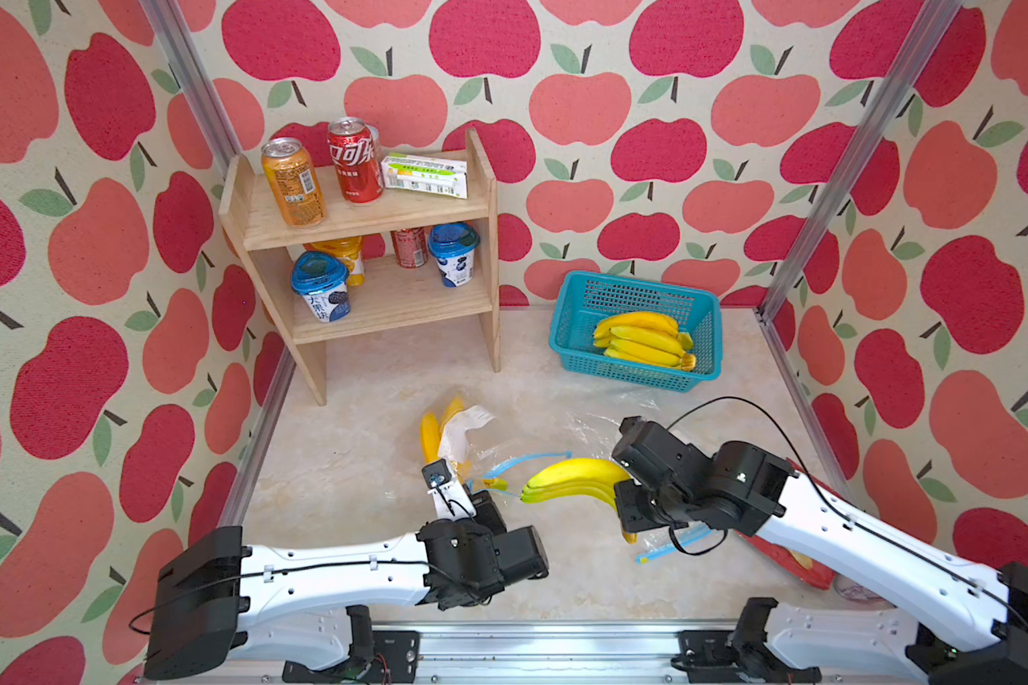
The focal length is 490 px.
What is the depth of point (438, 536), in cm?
55.2
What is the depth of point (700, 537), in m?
0.846
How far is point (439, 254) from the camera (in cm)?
90.3
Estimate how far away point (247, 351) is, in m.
1.040
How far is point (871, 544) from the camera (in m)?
0.437
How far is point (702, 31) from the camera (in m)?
0.820
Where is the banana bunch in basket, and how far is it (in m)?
(655, 339), 1.043 m
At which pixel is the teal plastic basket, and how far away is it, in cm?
(636, 332), 104.5 cm
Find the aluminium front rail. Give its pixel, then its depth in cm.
(488, 672), 75.2 cm
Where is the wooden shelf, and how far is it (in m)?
(391, 299), 0.974 m
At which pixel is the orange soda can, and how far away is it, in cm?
(290, 166), 66.8 cm
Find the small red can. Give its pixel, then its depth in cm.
(410, 246), 96.2 cm
